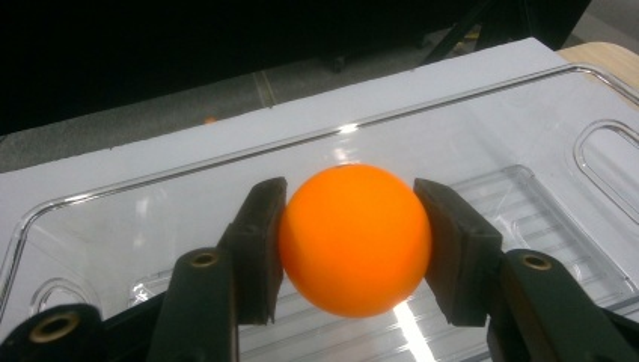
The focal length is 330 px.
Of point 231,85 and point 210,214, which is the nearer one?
point 210,214

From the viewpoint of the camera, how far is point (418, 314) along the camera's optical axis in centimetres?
16.0

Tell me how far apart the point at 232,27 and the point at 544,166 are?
0.981m

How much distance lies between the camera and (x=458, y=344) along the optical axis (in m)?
0.151

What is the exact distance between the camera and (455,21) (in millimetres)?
1194

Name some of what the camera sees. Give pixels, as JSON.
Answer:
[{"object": "clear tray", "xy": [528, 97]}]

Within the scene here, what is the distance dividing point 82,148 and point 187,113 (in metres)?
0.385

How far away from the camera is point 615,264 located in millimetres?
168

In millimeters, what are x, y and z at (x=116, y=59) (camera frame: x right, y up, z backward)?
(-595, 357, -957)

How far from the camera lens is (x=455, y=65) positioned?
0.281 metres

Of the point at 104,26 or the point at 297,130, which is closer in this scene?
the point at 297,130

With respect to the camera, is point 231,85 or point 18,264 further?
point 231,85

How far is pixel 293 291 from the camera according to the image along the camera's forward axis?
0.171 m

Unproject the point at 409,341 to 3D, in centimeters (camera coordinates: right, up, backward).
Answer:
(4.2, -7.5, -15.3)

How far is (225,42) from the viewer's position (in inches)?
39.63

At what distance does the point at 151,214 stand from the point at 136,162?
0.081m

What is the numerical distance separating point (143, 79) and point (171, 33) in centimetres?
18.6

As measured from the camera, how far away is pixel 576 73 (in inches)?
6.14
